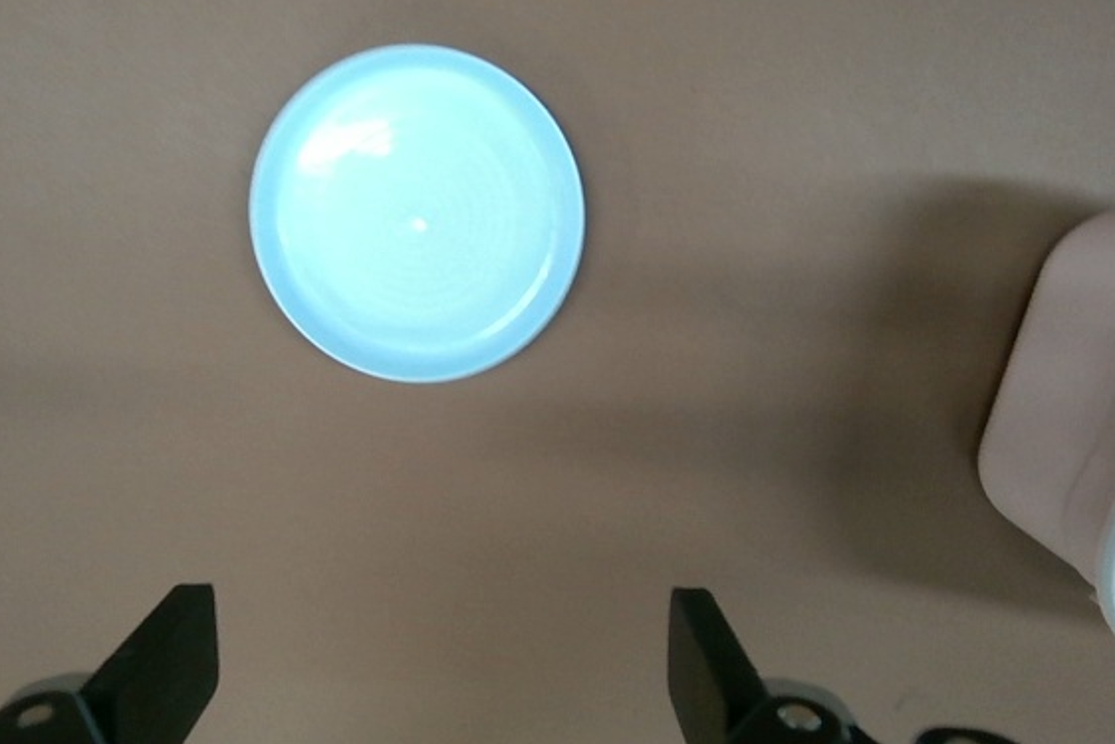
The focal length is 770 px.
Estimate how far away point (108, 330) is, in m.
0.457
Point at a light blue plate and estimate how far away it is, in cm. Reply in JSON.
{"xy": [419, 207], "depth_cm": 43.9}
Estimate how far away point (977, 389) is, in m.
0.468
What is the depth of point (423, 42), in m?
0.428
